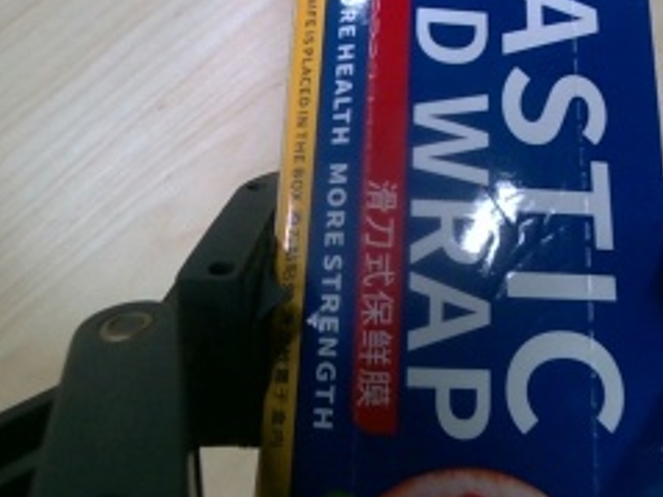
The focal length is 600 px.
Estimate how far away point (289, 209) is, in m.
0.084
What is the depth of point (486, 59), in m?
0.090
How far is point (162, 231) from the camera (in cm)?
23.5
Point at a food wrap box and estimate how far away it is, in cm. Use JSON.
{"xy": [472, 373], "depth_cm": 7.7}
